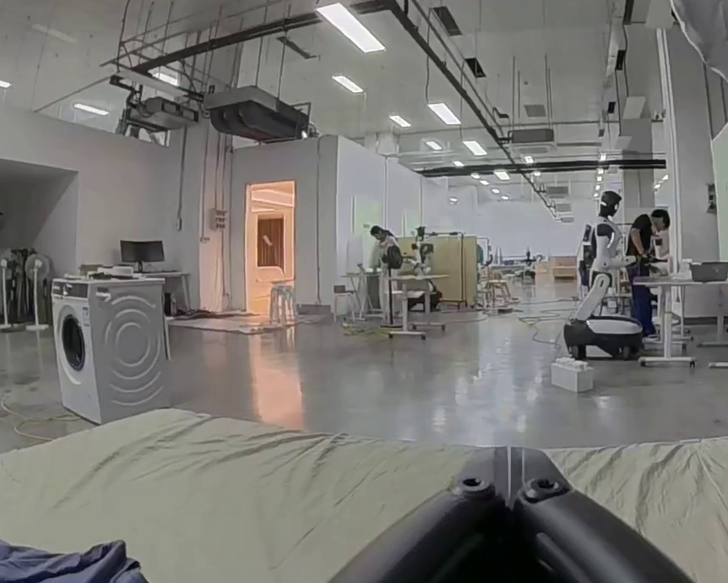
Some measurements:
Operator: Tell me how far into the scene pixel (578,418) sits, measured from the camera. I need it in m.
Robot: roughly 2.526 metres
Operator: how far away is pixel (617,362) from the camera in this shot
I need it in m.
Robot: roughly 3.758 metres
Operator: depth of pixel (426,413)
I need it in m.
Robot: roughly 3.002 metres
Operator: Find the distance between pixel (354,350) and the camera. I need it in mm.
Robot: roughly 5314 millimetres
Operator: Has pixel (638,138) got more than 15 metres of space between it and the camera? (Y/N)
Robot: N
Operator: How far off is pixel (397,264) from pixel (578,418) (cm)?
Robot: roughly 443.3 centimetres
